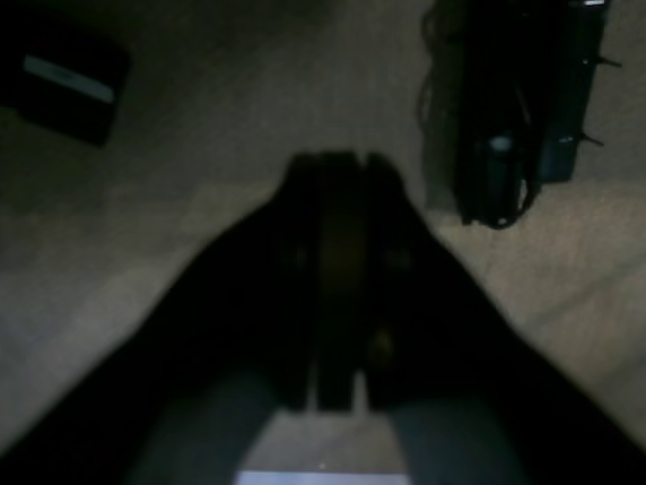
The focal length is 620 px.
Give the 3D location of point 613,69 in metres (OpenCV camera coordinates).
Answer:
(0.301, -0.179, 0.630)

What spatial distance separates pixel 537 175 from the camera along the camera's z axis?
60.8 cm

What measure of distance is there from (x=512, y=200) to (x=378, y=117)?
0.167 meters

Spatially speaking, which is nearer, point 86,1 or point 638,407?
point 86,1

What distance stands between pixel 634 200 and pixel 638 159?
0.187 feet

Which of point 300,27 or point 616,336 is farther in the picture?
point 616,336

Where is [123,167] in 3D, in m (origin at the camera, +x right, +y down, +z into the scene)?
(-0.230, -0.086, 0.708)

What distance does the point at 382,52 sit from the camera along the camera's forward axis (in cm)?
61.9

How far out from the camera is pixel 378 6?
1.937 ft

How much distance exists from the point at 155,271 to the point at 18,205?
0.595 feet

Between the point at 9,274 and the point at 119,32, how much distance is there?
0.384 meters

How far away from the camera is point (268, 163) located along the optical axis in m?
0.700

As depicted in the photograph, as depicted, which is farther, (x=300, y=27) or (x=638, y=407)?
(x=638, y=407)

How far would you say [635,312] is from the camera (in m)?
0.837

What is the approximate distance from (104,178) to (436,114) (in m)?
0.387

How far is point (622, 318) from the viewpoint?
844 millimetres

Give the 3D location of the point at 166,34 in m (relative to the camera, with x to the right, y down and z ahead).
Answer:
(-0.156, -0.208, 0.611)

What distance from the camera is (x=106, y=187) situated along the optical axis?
72.6cm

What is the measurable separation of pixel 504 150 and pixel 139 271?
1.577ft

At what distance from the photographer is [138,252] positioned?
78.5cm

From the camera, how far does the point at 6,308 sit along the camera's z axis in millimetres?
849
